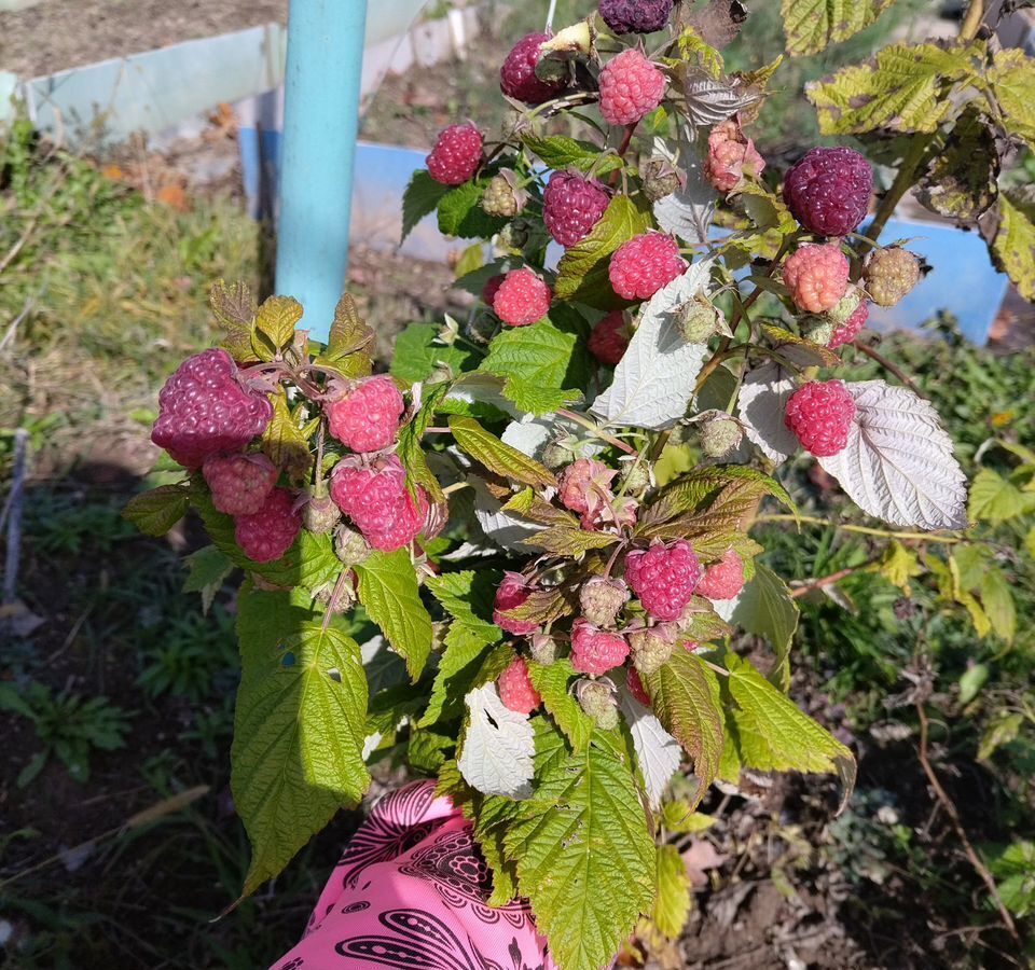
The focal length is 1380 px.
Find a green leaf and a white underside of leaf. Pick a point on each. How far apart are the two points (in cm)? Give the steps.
Green leaf: at (293, 732), depth: about 33.3 cm
White underside of leaf: at (658, 361), depth: about 32.6 cm
Offset in the image plane: about 12.5 cm
Depth offset = 33.3 - 32.6 = 0.7 cm
Straight-line distance = sqrt(offset in the image plane^2 + depth offset^2) = sqrt(12.5^2 + 0.7^2) = 12.5 cm
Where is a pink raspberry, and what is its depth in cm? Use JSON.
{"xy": [208, 410], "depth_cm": 29.3}
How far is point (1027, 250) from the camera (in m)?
0.382
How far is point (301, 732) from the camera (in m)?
0.333
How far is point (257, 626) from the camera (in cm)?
34.6
